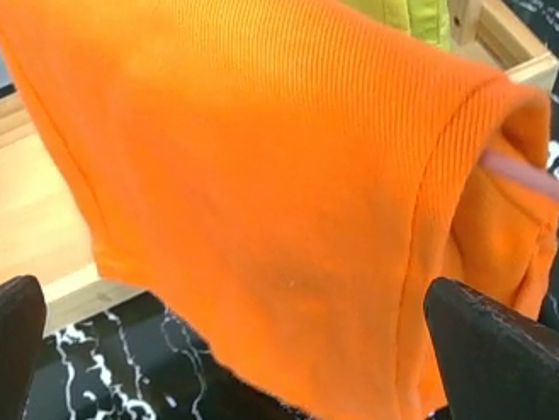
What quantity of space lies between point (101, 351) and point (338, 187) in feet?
1.412

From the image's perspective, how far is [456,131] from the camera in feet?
0.497

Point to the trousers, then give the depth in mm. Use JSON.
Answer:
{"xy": [247, 157], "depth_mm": 190}

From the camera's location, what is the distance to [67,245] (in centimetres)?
60.1

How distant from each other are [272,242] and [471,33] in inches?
20.07

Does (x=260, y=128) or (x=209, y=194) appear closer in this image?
(x=260, y=128)

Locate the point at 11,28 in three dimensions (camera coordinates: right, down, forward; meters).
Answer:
(-0.110, -0.074, 0.265)

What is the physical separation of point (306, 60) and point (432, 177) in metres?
0.043

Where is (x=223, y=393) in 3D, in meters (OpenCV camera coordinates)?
(-0.045, 0.145, 0.521)

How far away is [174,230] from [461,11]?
18.20 inches

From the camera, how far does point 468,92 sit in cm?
15.1

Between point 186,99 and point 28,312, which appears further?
point 186,99

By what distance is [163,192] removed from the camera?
0.815ft

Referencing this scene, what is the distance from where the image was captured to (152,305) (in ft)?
1.859

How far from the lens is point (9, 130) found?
661mm

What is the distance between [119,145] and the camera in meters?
0.247

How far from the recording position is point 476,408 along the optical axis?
0.401ft

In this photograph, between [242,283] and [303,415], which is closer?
[242,283]
